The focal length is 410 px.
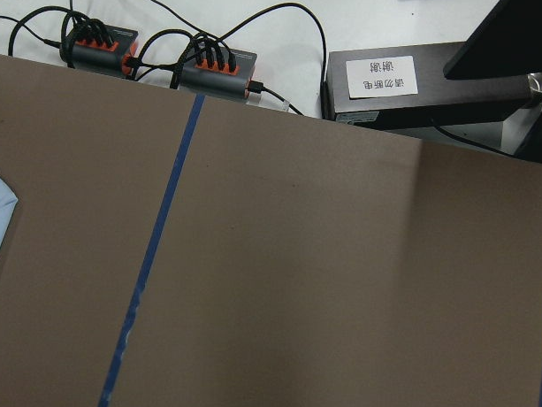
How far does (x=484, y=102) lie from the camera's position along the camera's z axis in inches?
18.88

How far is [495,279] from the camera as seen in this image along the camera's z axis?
400 mm

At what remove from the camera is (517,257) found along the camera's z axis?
0.403 m

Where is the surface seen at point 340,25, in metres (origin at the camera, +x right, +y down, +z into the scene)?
(0.100, -0.254, 0.581)

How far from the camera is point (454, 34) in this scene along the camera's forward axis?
1.868 ft

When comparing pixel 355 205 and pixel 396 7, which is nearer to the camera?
pixel 355 205

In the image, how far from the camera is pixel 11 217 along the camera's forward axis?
443mm

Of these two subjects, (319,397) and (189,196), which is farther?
(189,196)

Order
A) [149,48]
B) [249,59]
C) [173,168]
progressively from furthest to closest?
[149,48], [249,59], [173,168]

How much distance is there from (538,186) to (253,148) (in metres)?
0.296

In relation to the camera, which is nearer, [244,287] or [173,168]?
[244,287]

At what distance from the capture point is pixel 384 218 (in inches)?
16.50

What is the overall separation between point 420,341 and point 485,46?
0.278 meters

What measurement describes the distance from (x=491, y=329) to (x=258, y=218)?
9.82 inches

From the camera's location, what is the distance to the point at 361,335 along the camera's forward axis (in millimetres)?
397

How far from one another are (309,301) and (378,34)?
0.393m

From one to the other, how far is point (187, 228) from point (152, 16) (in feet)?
1.177

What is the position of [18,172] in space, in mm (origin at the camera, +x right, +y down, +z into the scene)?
(-281, -34, 453)

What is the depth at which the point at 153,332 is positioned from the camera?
40.9 cm

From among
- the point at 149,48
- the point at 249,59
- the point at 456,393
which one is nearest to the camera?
the point at 456,393

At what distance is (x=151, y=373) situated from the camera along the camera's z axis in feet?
1.316

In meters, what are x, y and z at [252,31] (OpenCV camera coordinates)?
(-0.027, -0.247, 0.586)

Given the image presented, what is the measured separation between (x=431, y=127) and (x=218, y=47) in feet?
0.960
